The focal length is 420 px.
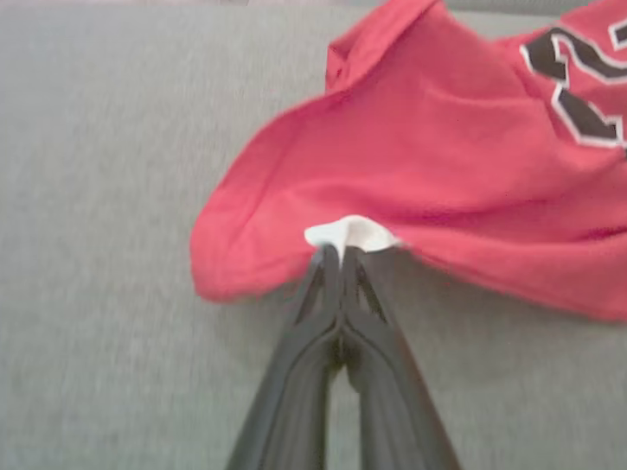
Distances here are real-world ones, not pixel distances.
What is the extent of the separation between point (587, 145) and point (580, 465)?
12.9 cm

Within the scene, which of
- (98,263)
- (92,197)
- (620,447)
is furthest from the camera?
(92,197)

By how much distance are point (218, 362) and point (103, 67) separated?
0.720 ft

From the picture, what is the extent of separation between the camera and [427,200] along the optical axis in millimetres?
170

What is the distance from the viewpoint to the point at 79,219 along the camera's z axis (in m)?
0.196

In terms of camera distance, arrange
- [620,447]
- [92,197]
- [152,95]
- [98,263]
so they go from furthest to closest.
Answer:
1. [152,95]
2. [92,197]
3. [98,263]
4. [620,447]

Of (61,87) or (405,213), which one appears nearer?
(405,213)

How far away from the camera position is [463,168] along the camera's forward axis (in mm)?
171

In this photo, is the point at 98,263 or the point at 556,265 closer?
the point at 556,265

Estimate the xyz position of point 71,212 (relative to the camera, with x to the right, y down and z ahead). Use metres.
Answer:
(-0.111, -0.011, 0.199)

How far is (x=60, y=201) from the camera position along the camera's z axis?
203 mm

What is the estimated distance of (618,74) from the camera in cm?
19.5

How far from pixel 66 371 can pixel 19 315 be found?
0.034 meters

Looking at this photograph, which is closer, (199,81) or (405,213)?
(405,213)

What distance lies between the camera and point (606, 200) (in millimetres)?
173

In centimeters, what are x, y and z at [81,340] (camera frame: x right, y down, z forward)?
(-8.7, 4.0, 16.3)

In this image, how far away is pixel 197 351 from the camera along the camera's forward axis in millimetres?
160

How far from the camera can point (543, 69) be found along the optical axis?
0.639 ft

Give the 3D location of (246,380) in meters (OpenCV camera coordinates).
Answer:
(-0.024, 0.052, 0.154)

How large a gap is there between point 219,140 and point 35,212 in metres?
0.092

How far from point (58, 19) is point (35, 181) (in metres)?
0.190

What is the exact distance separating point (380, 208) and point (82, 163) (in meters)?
0.153

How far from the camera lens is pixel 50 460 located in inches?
5.58
